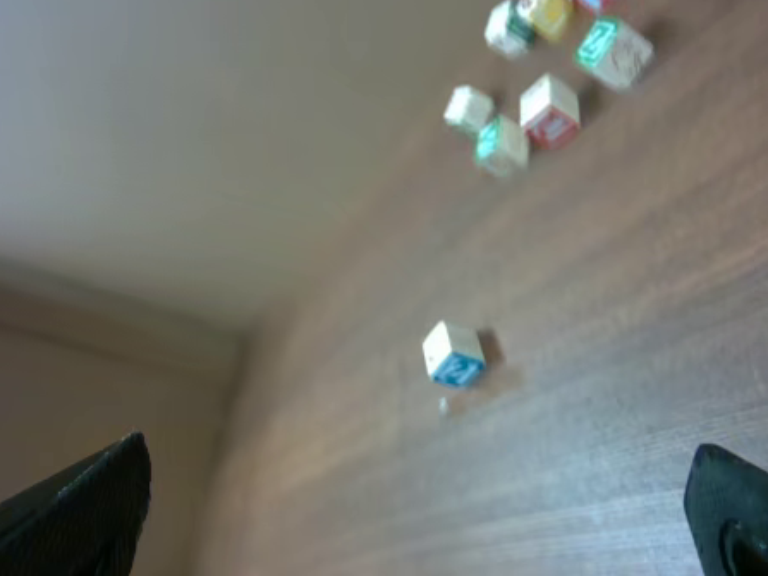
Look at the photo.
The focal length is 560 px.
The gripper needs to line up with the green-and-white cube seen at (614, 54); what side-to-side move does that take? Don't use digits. One hundred nineteen millimetres to the right.
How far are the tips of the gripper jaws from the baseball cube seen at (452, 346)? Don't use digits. Two hundred eighty-two millimetres.
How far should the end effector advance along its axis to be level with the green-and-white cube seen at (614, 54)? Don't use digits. Two hundred ninety-five millimetres.
